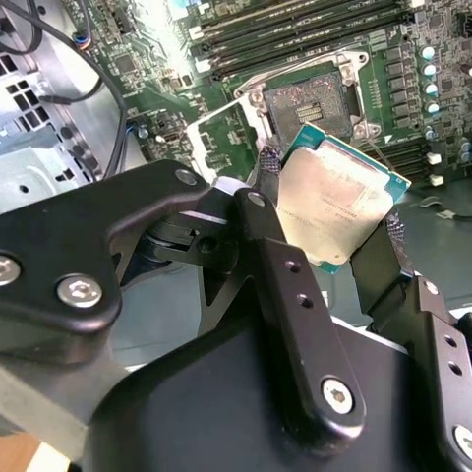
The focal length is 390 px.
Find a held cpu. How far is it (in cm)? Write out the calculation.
Location: (342, 197)
Opposite edges: (279, 171), (373, 229)
Size in pixels = √((373 - 279)² + (229 - 171)²) = 110 px
Actual size ≈ 4.2 cm
Depth = focal length · actual size / size in pixels = 390 · 4.2 / 110 = 14.9 cm
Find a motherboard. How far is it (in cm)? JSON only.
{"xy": [449, 40], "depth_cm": 27.2}
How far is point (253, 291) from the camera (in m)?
0.09
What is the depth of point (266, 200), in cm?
11.3
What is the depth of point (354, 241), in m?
0.15
